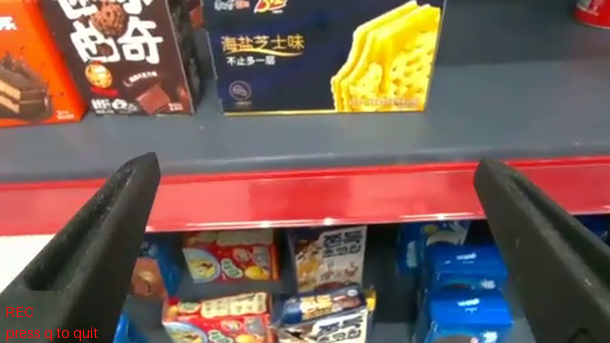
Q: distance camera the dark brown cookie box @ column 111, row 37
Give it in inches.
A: Around 11.4 in.
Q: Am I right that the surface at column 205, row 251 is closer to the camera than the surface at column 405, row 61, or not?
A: No
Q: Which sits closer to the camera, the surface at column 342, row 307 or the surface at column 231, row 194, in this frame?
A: The closer one is the surface at column 231, row 194.
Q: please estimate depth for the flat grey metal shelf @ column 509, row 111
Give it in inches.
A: Close to 12.6 in.
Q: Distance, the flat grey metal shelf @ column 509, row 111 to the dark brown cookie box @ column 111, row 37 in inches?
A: About 11.9 in, straight-line.
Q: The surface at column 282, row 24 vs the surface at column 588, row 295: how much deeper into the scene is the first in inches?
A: 7.9 in.
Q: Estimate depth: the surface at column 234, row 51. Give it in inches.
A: The surface at column 234, row 51 sits about 11.4 in away.
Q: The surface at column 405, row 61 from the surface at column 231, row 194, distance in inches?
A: Looks like 6.1 in.
